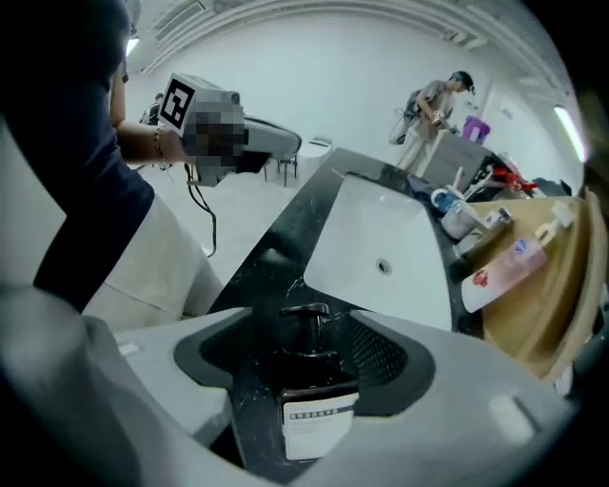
Q: What's the distance to the spot at pixel column 403, row 223 from the camera position?
A: Roughly 35.8 cm
Q: What's the distance to the spot at pixel column 357, row 137 from the camera position?
A: Roughly 171.3 cm
Q: What's the distance to the spot at pixel column 236, row 349 from the camera position?
A: Roughly 6.4 cm
Q: What's the distance to the spot at pixel column 397, row 154 from the camera position?
A: Roughly 163.5 cm
Q: What's the distance to the spot at pixel column 321, row 143 from the camera position?
A: Roughly 182.9 cm
